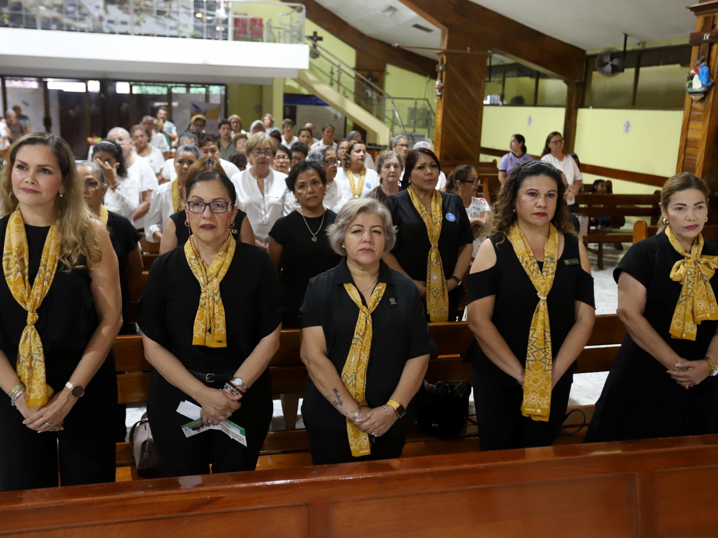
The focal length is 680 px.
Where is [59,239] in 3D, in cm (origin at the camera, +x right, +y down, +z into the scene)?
(-90, -9, 205)

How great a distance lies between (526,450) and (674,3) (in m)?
10.0

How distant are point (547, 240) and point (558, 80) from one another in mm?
14456

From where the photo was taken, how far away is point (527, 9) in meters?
12.3

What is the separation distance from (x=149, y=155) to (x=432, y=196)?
15.5ft

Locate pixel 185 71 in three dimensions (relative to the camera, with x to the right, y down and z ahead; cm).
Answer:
(-347, -397, 1371)

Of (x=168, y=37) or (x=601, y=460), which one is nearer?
(x=601, y=460)

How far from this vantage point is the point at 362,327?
7.01ft

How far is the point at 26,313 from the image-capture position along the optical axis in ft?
6.65

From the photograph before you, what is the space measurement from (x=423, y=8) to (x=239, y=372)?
11.3 m

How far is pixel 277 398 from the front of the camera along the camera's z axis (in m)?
3.31

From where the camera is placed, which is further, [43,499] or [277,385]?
[277,385]

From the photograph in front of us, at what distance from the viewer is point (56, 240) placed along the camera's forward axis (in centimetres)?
205

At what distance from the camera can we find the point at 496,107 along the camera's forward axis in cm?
1794

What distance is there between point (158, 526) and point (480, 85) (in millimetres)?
12260

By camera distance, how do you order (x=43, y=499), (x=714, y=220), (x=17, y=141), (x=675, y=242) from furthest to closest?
(x=714, y=220) > (x=675, y=242) > (x=17, y=141) > (x=43, y=499)

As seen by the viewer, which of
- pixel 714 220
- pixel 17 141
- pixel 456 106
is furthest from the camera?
pixel 456 106

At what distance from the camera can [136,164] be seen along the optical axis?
5.54 metres

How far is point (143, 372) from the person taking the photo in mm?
2819

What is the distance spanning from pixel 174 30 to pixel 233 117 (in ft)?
17.2

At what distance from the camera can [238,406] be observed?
212 centimetres

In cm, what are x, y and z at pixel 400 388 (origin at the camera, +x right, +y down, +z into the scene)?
(13, 38, 217)

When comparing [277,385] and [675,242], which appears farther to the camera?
[277,385]
